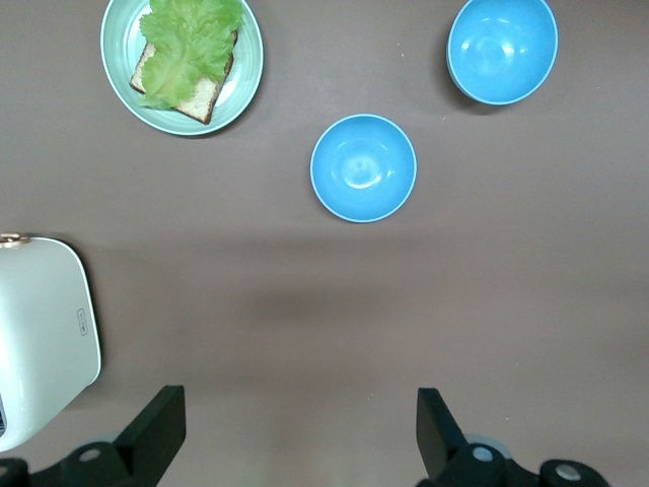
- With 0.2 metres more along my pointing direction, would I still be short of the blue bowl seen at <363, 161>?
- Yes
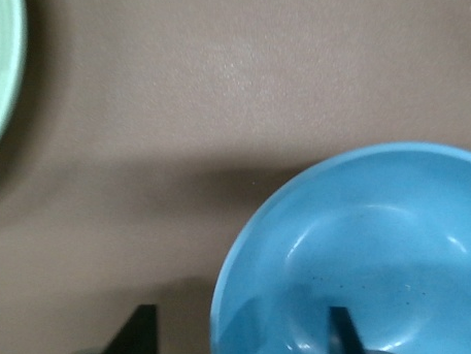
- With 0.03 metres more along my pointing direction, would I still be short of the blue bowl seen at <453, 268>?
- No
